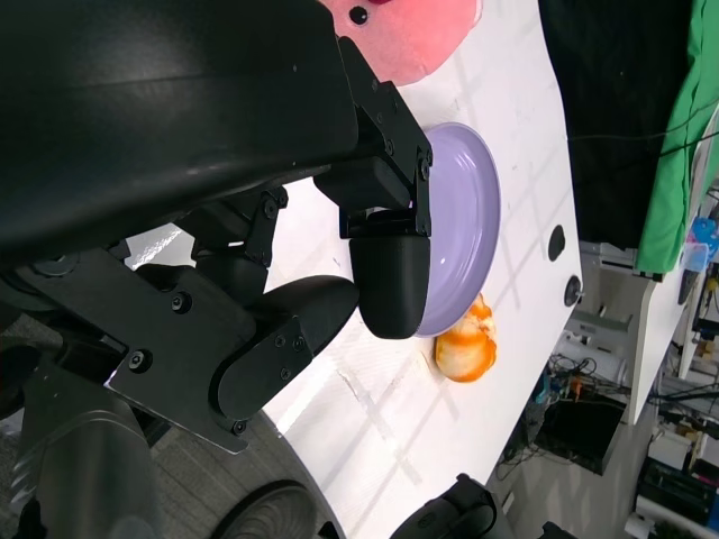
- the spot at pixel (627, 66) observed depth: 76.0 centimeters.
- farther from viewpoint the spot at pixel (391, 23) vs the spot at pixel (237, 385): The spot at pixel (391, 23).
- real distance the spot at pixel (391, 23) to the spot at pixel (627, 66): 70.8 centimeters.
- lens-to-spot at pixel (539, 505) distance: 340.1 centimeters.
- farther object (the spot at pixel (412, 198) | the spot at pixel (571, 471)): The spot at pixel (571, 471).
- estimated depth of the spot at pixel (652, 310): 113.7 centimeters.
